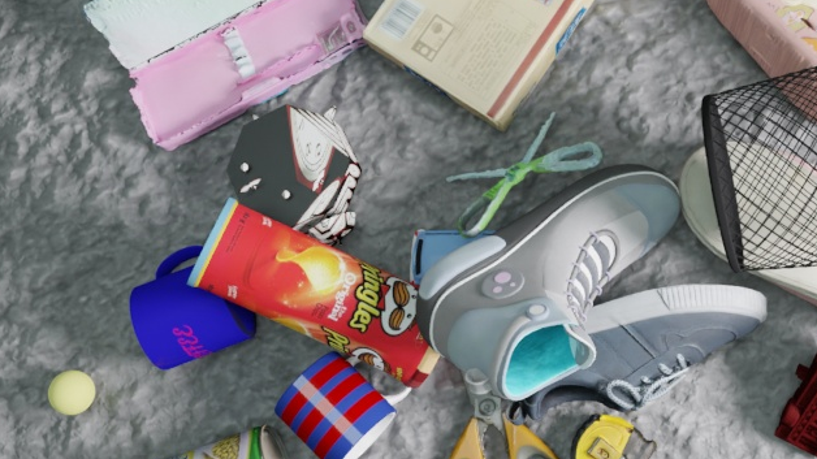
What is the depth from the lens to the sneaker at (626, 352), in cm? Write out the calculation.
Opposite edges: (534, 419), (724, 285)
Actual span across the view ≈ 19.8 cm
Span in the image = √((724 - 534)² + (419 - 285)²) = 232 px
Focal length ≈ 1190 px
Distance from the camera = focal length · actual span / span in the image = 1190 · 19.8 / 232 = 101.6 cm
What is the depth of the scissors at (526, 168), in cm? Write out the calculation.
Opposite edges: (459, 227), (600, 146)
Actual span across the view ≈ 14.2 cm
Span in the image = √((600 - 459)² + (227 - 146)²) = 163 px
Distance from the camera = focal length · actual span / span in the image = 1190 · 14.2 / 163 = 103.7 cm
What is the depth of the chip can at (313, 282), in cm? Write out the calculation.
Opposite edges: (203, 245), (439, 357)
Actual span across the view ≈ 22.3 cm
Span in the image = √((439 - 203)² + (357 - 245)²) = 261 px
Distance from the camera = focal length · actual span / span in the image = 1190 · 22.3 / 261 = 101.7 cm
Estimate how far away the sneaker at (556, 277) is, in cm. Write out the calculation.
Opposite edges: (424, 339), (680, 200)
Actual span across the view ≈ 23.2 cm
Span in the image = √((680 - 424)² + (339 - 200)²) = 291 px
Distance from the camera = focal length · actual span / span in the image = 1190 · 23.2 / 291 = 94.9 cm
